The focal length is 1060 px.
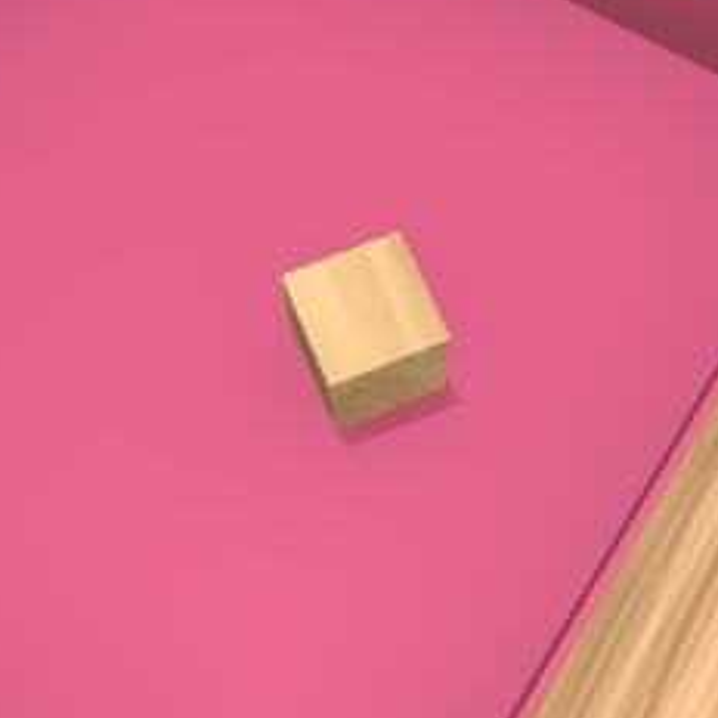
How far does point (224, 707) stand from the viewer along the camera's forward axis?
0.183 metres

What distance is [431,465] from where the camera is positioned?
0.199 meters

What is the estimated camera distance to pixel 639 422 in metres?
0.201

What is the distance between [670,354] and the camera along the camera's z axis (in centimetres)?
20.7

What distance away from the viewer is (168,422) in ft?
0.670

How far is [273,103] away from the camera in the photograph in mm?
232

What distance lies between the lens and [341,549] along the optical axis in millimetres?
193

